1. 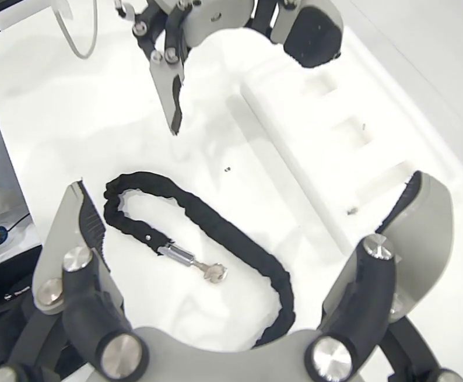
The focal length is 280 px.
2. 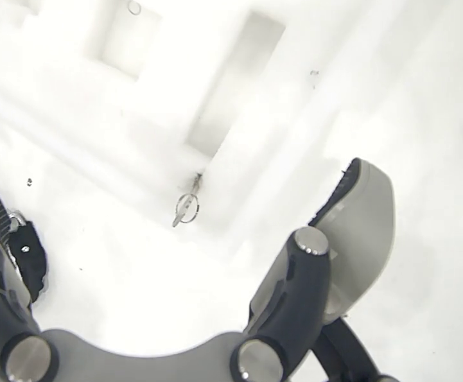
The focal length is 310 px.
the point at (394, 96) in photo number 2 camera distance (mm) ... 210
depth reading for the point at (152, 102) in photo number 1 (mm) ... 449
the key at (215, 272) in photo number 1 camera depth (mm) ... 395
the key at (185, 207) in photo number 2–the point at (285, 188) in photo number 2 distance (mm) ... 77
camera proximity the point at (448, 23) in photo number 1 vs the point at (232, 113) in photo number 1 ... point at (232, 113) in photo number 1
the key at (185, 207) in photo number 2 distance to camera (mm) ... 219
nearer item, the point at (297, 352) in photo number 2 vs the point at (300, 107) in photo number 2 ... point at (297, 352) in photo number 2
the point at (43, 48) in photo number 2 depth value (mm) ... 198
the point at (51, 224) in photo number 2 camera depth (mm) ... 293
